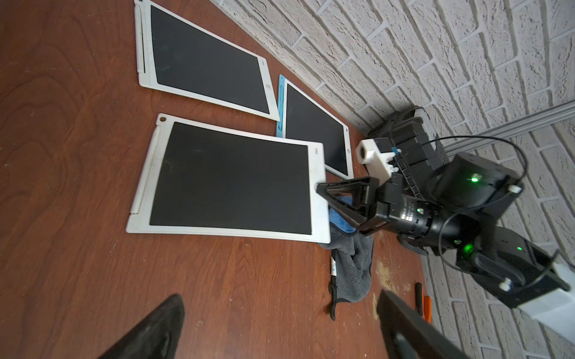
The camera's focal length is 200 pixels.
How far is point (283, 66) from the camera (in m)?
0.52
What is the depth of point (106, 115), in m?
0.25
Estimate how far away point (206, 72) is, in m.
0.36
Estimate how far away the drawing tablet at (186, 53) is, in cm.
35.4
